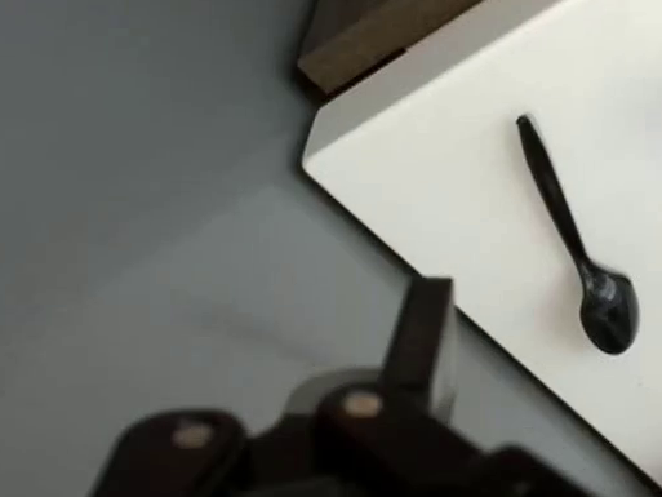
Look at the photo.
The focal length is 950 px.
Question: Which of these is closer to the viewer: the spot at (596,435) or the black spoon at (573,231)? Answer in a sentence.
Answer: In this photo, of the spot at (596,435) and the black spoon at (573,231), the one closer to the camera is the black spoon at (573,231).

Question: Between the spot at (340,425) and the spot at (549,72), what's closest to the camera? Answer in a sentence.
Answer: Comparing the spot at (340,425) and the spot at (549,72), the smaller distance from the camera belongs to the spot at (340,425).

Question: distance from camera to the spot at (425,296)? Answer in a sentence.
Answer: Seen from the camera, the spot at (425,296) lies at a depth of 0.148 m.

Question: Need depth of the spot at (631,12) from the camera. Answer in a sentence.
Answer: From the lens, the spot at (631,12) is about 0.308 m away.

